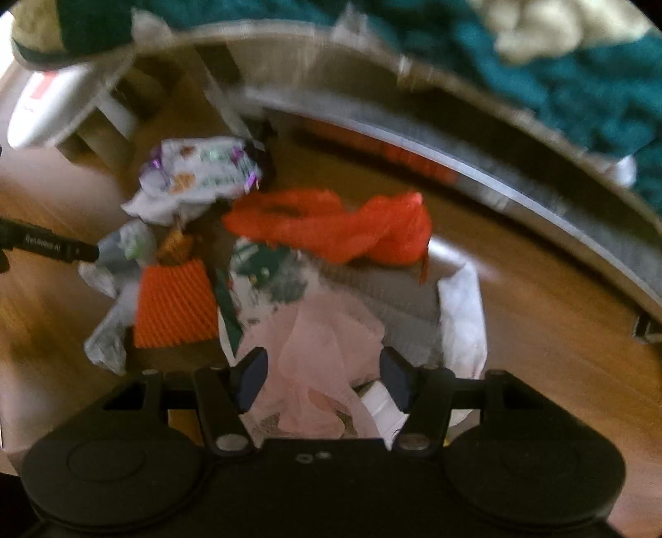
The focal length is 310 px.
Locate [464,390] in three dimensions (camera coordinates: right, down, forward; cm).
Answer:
(4.2, 3.3, 8.2)

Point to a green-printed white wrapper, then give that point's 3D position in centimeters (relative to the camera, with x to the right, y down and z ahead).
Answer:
(265, 282), at (-5.8, 0.2, 28.8)

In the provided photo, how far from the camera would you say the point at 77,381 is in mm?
349

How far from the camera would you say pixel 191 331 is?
11.92 inches

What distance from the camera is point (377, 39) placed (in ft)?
0.37

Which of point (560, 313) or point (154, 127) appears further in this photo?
point (154, 127)

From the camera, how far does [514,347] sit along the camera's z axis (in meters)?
0.28

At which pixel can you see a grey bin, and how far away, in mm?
(397, 298), 297 mm

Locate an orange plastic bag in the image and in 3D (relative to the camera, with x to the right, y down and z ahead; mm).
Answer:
[331,228], at (4, -42, 247)

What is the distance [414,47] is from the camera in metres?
0.10

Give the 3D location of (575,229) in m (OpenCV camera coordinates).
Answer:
(0.199, -0.040, 0.185)

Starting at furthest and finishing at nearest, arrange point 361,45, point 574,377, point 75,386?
1. point 75,386
2. point 574,377
3. point 361,45

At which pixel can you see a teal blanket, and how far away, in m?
[538,75], 0.078 m

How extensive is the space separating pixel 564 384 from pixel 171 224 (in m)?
0.50

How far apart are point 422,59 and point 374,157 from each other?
0.714 ft

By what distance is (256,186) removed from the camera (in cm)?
30.9

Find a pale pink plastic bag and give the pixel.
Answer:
(319,352)

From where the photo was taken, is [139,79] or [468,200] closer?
[468,200]

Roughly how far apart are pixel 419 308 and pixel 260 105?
0.807ft

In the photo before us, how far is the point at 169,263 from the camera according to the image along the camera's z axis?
0.32m

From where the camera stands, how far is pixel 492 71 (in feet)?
0.30

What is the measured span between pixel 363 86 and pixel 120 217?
1.216ft
